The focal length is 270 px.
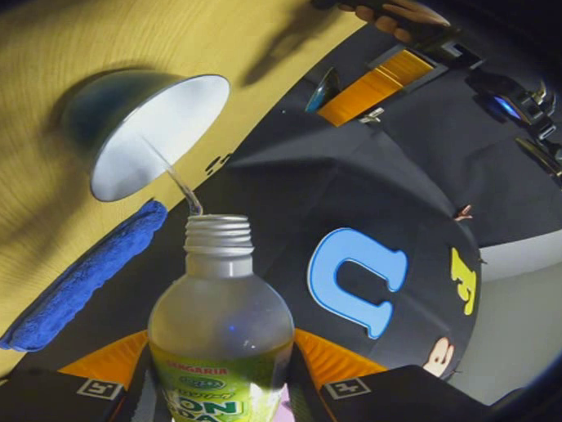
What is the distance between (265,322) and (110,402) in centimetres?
6.7

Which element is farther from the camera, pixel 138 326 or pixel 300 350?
pixel 138 326

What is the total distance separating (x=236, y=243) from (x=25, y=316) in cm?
32.1

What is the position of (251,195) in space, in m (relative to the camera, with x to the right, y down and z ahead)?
(-0.073, -0.045, 0.645)

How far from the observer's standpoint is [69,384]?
0.155 feet

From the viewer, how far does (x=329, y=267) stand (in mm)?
586

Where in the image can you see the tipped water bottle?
(220, 340)

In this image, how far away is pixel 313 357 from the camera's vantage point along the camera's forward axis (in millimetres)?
99

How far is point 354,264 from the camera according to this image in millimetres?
609

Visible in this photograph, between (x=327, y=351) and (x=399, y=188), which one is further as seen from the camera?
(x=399, y=188)

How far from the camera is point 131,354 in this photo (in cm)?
8.6

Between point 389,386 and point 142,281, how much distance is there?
0.486 metres

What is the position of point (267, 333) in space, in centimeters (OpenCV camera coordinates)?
(-0.3, 5.2, 8.9)

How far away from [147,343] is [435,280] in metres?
0.760

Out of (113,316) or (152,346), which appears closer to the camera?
(152,346)

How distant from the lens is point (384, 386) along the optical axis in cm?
7.0

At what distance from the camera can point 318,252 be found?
594 millimetres

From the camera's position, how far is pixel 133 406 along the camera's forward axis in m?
0.053
